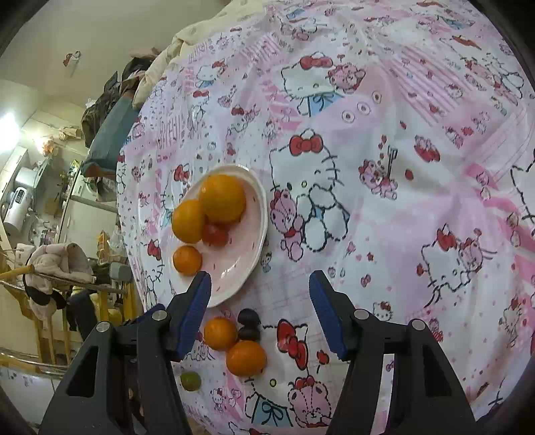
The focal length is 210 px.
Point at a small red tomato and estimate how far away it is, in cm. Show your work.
Position in the image: (214, 236)
Edge pixels: (202, 233), (228, 237)
Apparent size = √((228 - 202)² + (237 - 233)²) = 26 px
Real size ≈ 3.6 cm
Depth = focal length × real size / apparent size = 210 × 3.6 / 26 = 29.1 cm
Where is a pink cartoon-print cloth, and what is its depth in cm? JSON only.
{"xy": [383, 125], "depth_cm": 16.4}
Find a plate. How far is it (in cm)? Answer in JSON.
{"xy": [229, 265], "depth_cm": 26.1}
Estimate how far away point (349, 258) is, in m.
0.165
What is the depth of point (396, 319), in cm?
12.3
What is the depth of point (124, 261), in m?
1.760
